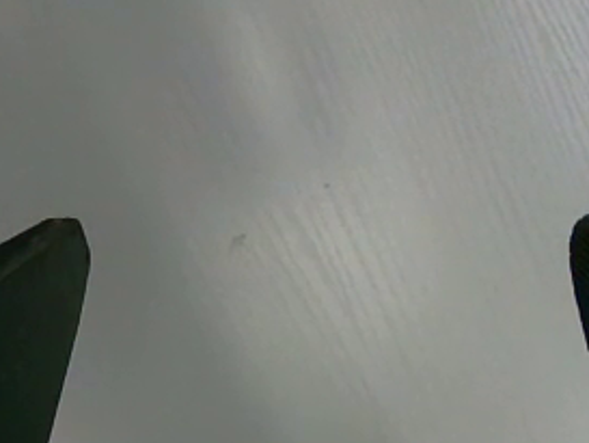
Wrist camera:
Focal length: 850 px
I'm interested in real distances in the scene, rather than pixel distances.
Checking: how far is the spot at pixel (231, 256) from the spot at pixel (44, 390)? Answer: 174 mm
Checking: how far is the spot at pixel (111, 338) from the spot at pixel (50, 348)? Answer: 176 mm
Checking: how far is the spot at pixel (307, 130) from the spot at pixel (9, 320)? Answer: 192 mm
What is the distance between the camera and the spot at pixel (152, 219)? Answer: 300 mm
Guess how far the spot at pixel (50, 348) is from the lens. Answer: 136 mm
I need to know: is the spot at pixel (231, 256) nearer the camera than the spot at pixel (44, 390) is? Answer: no
